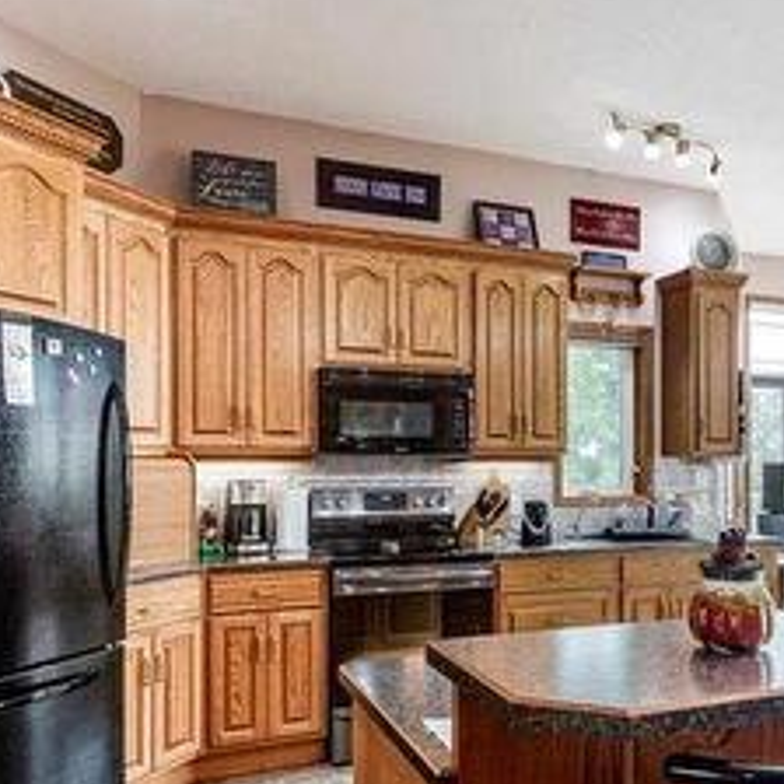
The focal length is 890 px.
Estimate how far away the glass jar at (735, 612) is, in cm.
139.9
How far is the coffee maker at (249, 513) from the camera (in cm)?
403.9
